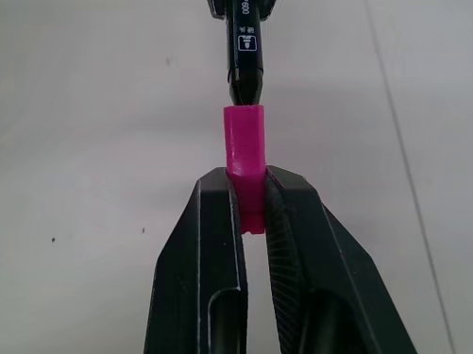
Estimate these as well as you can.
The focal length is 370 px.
Query: How long is the cap, measured along its longest visible side? Answer in mm.
Result: Approximately 32 millimetres
Query: Tell me how far into the scene the cap sits, measured from the camera. Answer in mm.
Result: Approximately 95 millimetres
